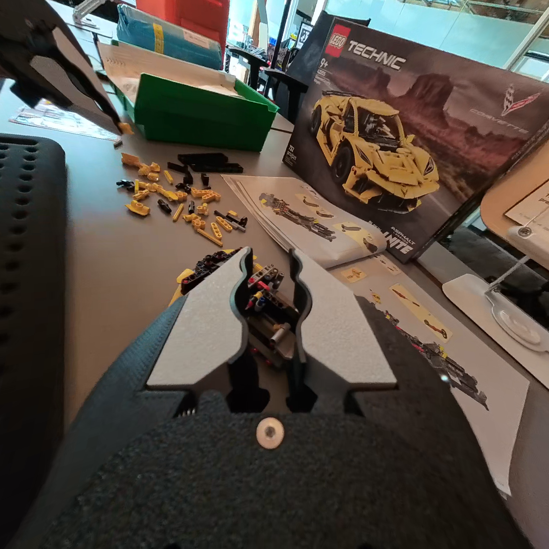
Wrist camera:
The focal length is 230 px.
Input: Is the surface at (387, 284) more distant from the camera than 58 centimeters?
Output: No
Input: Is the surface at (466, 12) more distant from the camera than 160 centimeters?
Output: Yes
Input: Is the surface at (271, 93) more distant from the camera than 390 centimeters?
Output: No
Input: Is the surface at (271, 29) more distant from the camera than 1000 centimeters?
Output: No
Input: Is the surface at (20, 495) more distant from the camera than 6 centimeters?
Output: Yes
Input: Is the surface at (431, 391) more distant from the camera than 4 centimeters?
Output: Yes
